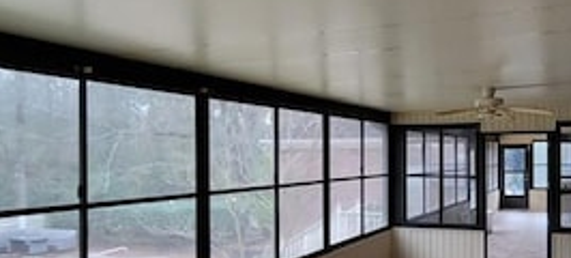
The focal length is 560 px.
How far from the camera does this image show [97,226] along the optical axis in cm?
381

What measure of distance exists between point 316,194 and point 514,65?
3030mm

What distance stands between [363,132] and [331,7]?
16.4 ft

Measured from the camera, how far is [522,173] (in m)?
15.5

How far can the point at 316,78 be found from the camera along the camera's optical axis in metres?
4.89

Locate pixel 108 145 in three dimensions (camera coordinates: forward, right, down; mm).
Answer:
(3909, -1068, 115)

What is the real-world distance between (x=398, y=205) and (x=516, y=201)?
9.25 m

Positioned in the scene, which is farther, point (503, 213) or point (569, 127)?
point (503, 213)

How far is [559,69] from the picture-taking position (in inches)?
165

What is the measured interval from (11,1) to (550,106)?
248 inches

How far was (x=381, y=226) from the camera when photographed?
307 inches

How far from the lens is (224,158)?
4.98 metres

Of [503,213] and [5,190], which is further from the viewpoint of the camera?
[503,213]

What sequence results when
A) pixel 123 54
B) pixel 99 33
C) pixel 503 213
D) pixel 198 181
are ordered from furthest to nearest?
1. pixel 503 213
2. pixel 198 181
3. pixel 123 54
4. pixel 99 33

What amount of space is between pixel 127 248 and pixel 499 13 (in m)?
2.84

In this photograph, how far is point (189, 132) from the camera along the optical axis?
458 cm

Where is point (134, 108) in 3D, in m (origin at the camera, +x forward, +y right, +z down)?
(4.12, -0.96, -0.13)

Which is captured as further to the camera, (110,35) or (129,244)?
(129,244)

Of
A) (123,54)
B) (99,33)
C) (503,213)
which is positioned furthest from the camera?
(503,213)

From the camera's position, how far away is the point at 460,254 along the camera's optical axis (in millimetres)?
7413

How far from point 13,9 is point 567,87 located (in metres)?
4.69

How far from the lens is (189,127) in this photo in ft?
15.0

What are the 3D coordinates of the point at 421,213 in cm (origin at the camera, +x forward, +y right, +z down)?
(799, 204, 125)
